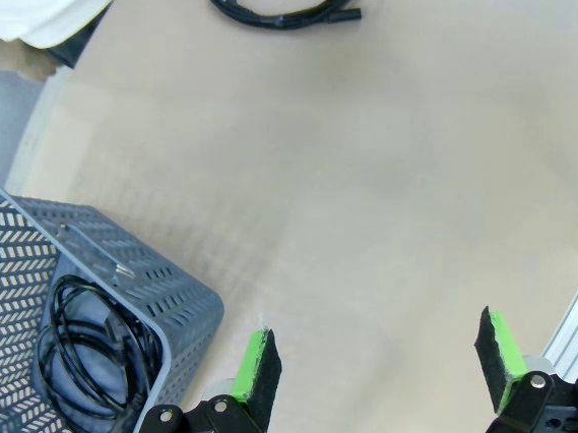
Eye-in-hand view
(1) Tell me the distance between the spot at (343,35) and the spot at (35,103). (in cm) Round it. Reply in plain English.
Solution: Around 190cm, point to point.
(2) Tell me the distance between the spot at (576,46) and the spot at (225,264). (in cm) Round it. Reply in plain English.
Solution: Around 42cm, point to point.
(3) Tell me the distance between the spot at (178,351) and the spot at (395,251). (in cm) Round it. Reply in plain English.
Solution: Around 19cm, point to point.
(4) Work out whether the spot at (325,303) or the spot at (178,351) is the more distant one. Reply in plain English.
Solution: It's the spot at (325,303).
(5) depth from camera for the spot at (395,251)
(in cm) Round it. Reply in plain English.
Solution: Estimated at 31cm.
